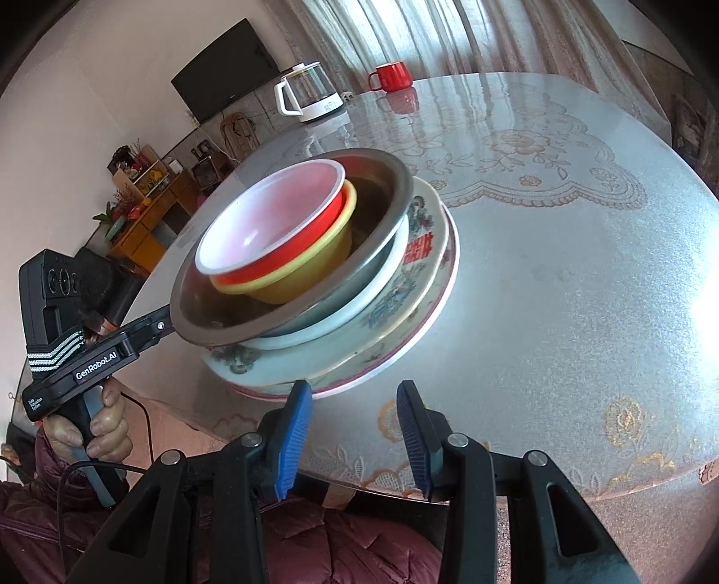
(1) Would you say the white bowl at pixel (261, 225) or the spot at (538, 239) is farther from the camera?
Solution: white bowl at pixel (261, 225)
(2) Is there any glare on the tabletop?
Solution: Yes, there is a bright patch of glare on the right side of the tabletop.
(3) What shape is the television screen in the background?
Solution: The television screen is rectangular.
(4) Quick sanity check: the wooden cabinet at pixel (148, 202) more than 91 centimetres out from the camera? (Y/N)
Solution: Y
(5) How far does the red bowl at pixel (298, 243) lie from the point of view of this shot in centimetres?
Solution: 12.7
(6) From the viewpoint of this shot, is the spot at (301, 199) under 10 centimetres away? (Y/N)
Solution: N
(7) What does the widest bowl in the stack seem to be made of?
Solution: It seems to be made of metal.
